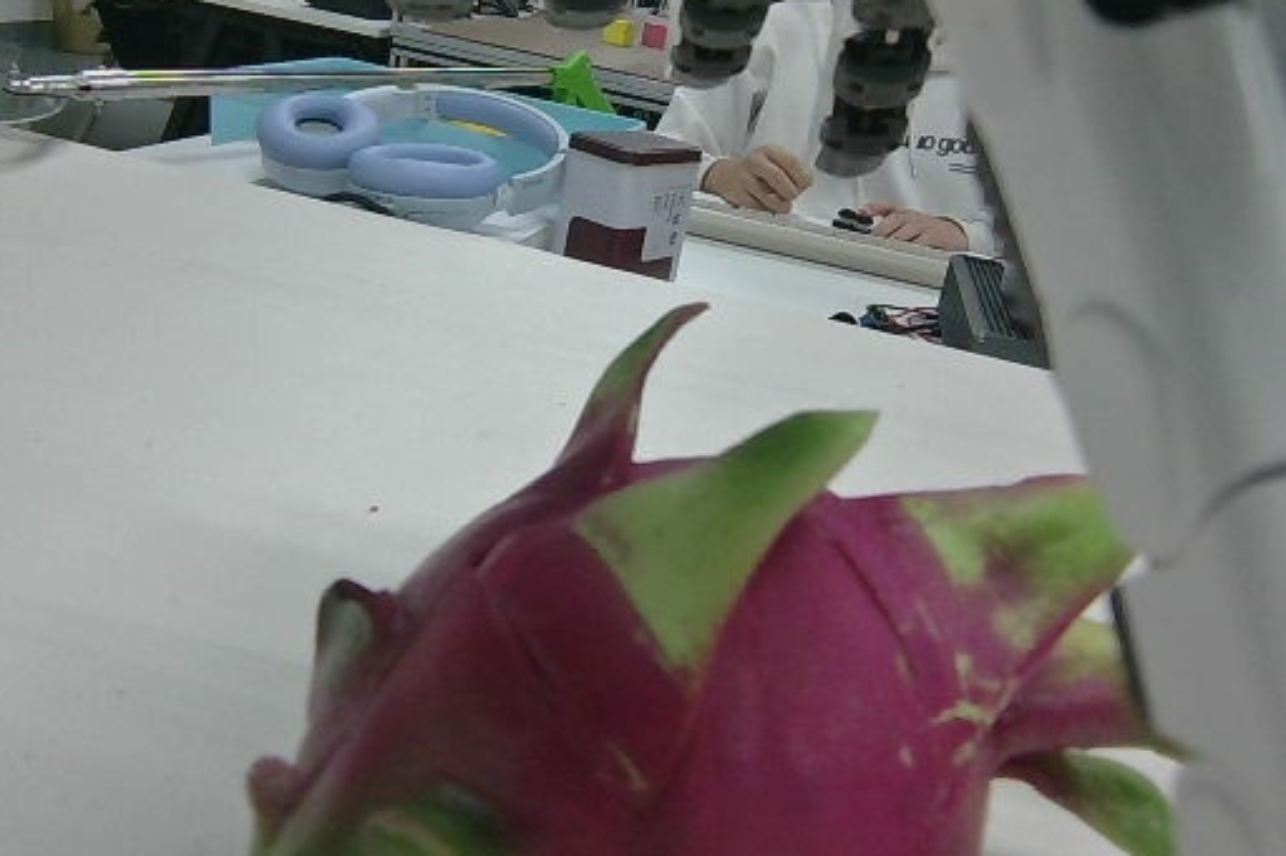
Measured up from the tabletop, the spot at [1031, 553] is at 9.8 centimetres.
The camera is 17.9 centimetres above the tabletop.
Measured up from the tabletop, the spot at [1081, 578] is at 9.5 centimetres.
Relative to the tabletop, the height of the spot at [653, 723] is 8.6 centimetres.
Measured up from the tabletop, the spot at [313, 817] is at 6.4 centimetres.
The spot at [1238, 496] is 15.4 centimetres above the tabletop.
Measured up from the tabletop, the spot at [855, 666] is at 8.8 centimetres.
